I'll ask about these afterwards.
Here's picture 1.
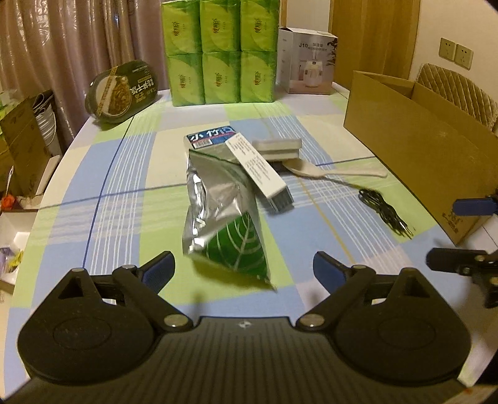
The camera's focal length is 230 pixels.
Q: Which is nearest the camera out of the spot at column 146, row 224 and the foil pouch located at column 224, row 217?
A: The foil pouch located at column 224, row 217
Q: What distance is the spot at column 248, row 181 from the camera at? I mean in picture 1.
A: 27.7 centimeters
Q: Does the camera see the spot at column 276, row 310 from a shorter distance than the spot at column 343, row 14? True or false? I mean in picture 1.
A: True
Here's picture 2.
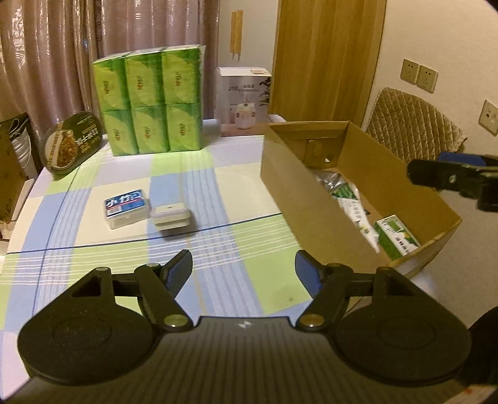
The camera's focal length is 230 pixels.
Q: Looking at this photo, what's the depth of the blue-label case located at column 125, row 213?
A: 36.0 centimeters
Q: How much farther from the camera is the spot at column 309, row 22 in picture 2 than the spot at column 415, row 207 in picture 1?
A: 31.2 centimeters
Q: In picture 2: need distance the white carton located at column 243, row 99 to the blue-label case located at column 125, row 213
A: 40.6 centimeters
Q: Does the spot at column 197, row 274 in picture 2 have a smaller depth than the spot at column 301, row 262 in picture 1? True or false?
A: False
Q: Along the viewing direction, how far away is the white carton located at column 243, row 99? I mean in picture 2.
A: 57.1 centimeters
